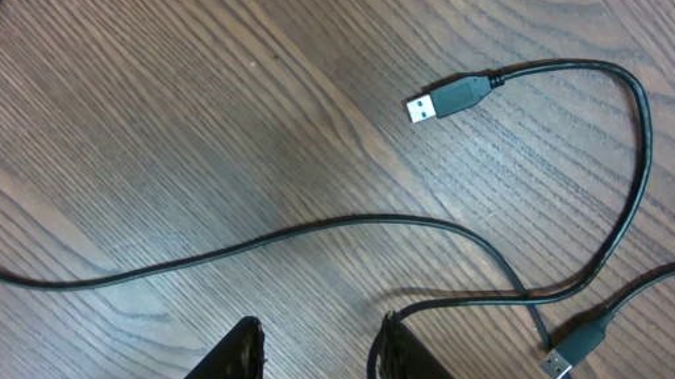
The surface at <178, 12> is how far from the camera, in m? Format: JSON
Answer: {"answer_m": 0.219}
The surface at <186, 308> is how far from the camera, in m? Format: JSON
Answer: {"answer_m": 0.250}
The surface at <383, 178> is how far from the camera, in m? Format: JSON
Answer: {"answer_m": 0.232}
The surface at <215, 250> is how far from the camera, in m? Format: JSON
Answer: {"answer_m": 0.242}
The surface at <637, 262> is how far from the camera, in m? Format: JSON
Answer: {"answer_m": 0.237}
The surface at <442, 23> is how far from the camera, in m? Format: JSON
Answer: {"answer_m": 0.217}
